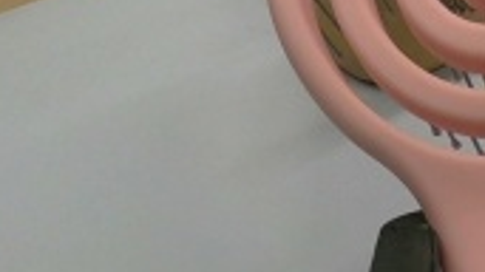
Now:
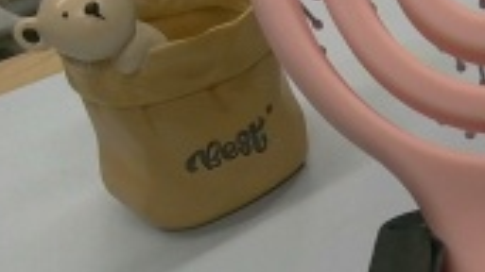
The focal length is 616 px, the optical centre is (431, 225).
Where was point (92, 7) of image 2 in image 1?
out of view
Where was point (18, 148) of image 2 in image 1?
[197, 6]
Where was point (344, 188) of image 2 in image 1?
out of view
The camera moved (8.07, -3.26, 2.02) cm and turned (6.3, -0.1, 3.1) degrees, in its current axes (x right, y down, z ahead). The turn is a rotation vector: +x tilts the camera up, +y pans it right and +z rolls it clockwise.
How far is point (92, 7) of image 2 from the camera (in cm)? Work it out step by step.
In image 1: out of view, so can't triangulate
Estimated depth ≈ 18.2 cm
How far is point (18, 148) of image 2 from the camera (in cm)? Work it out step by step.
In image 1: (197, 6)
Lens distortion: small
Without the rotation = (197, 6) rotated by (-6.3, 0.1, -3.1) degrees = (196, 92)
Parallax in x = 196 - 18 = 178 px
Pixels from centre = 196 - 431 = -235 px
Depth = (focal length · move right - pixels from centre · move ahead) / parallax = (616 · 8.07 - (-235) · 2.02) / 178 = (4971.12 - (-474.7)) / 178 = 5445.82 / 178 = 30.6 cm
